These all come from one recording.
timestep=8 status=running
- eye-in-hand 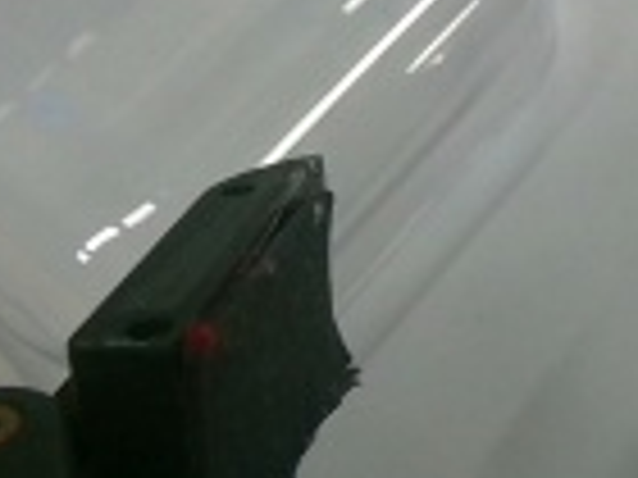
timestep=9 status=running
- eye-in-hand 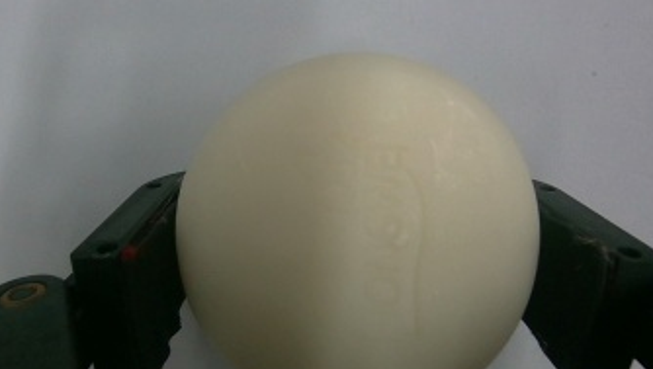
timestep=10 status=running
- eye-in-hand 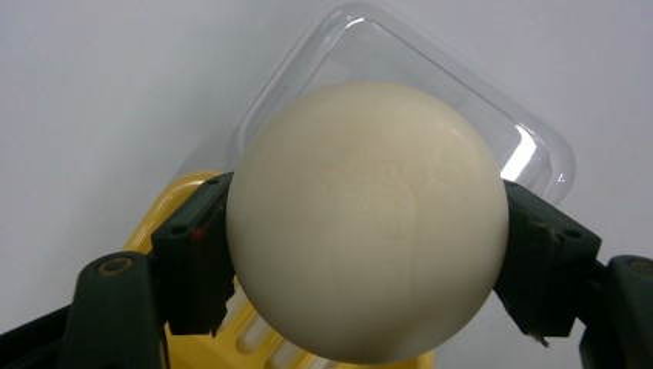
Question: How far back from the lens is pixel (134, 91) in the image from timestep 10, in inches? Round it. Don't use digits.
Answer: Seven inches.

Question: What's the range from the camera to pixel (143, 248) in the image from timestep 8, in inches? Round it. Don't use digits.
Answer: Six inches.

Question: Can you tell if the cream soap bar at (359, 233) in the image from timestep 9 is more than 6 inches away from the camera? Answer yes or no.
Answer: No.

